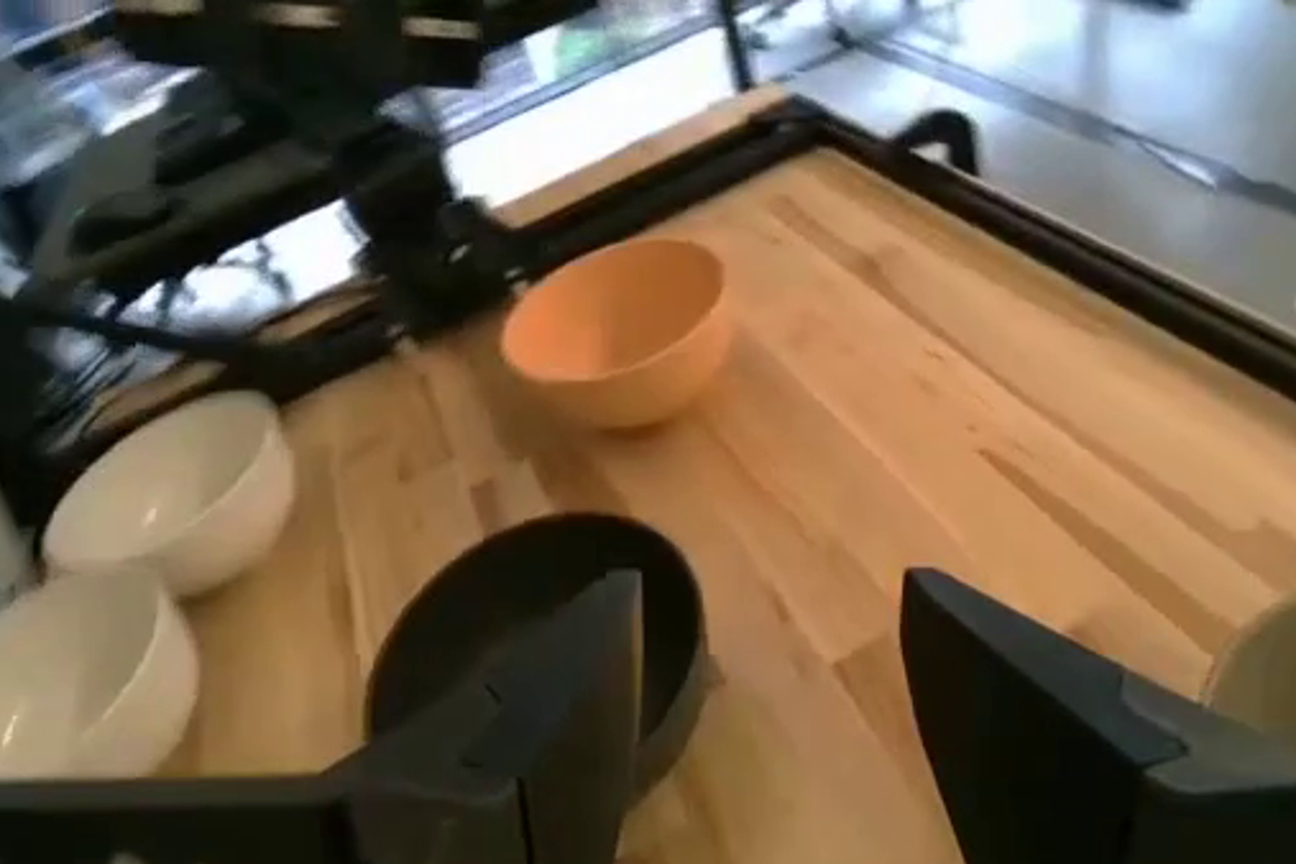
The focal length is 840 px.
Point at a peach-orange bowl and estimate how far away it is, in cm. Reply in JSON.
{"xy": [617, 328], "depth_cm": 59.2}
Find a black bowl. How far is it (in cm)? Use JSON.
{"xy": [504, 578], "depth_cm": 41.5}
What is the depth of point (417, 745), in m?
0.063
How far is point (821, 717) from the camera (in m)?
0.378
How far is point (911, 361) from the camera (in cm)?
53.1
